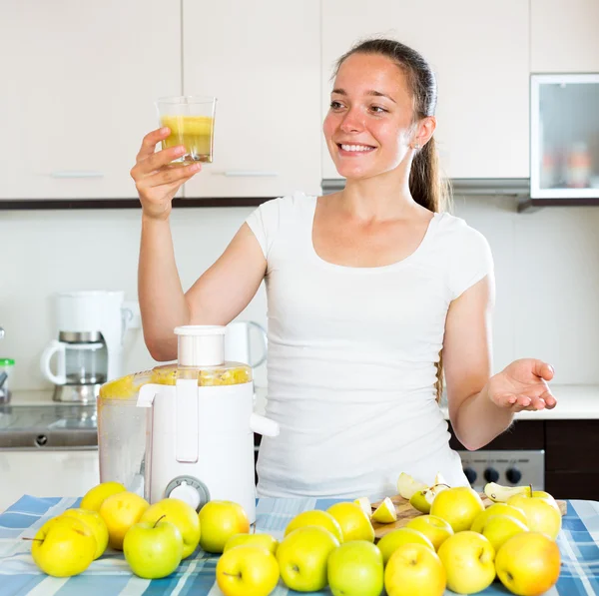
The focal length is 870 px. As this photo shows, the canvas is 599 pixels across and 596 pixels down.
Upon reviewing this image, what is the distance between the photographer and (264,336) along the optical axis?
2811 mm

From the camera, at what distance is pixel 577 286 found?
2893 millimetres

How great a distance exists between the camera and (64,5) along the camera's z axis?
8.42 ft

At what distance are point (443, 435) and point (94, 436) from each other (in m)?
1.16

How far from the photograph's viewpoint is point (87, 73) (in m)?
2.57

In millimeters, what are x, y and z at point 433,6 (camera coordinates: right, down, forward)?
(392, -851, 2545)

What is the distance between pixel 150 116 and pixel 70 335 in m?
0.71

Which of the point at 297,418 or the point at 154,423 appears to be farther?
the point at 297,418

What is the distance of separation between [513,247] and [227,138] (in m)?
1.02

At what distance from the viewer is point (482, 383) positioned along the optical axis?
1479 millimetres

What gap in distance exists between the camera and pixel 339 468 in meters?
1.39

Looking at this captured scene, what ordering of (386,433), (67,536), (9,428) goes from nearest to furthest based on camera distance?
(67,536)
(386,433)
(9,428)

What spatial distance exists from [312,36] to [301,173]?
0.40 metres

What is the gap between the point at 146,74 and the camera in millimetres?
2564

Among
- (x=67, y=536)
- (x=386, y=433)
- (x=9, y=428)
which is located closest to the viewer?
(x=67, y=536)

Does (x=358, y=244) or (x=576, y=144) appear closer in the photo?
(x=358, y=244)

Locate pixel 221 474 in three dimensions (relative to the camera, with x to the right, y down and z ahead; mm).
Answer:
(-90, 204, 1006)

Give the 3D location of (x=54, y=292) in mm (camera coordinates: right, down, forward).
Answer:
(-818, -20, 2910)

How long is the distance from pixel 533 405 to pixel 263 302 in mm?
1843

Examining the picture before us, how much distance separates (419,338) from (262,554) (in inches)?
27.3

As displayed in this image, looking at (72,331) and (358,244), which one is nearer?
(358,244)

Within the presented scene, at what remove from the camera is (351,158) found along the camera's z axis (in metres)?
1.46

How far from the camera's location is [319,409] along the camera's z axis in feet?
4.63
